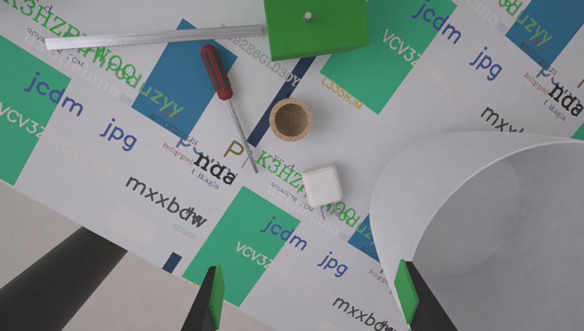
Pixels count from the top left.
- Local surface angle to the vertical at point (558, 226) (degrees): 8
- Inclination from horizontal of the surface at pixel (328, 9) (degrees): 0
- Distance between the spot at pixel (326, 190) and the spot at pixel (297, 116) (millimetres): 71
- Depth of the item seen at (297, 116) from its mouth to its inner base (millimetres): 25
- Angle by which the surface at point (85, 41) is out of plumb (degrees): 90
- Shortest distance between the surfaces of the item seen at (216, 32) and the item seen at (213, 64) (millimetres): 5
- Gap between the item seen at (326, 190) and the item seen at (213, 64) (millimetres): 39
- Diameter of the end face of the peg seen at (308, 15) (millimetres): 4
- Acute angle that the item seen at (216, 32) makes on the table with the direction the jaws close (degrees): 3
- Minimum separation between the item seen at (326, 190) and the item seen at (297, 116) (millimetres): 33
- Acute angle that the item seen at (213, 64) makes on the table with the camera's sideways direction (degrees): 70
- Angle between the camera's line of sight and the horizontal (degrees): 76
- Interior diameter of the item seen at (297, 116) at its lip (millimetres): 27
